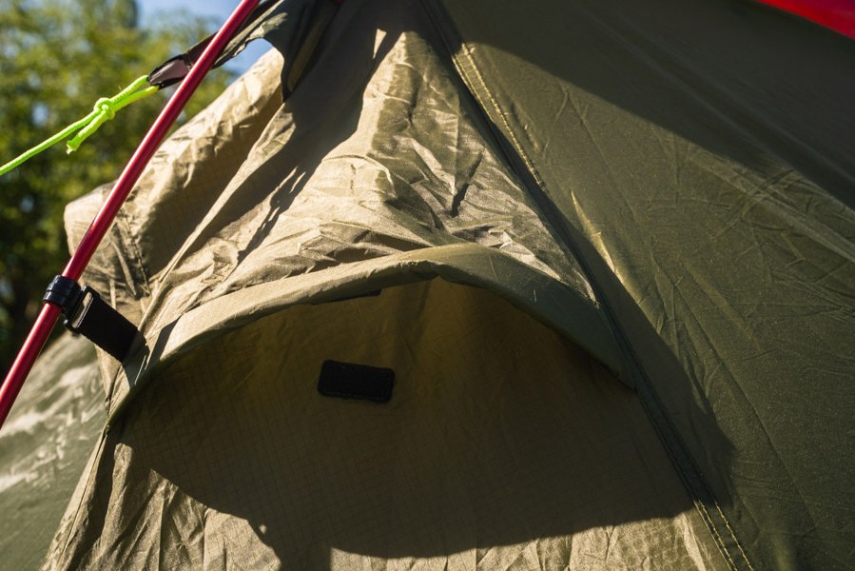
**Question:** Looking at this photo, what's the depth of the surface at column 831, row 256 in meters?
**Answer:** 0.593

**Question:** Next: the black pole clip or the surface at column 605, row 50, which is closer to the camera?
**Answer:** black pole clip

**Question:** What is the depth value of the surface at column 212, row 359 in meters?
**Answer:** 0.574

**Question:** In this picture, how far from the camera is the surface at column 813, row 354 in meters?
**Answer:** 0.561

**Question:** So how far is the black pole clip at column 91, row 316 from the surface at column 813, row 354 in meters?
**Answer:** 0.326

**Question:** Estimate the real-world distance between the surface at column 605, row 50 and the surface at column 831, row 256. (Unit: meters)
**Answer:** 0.161

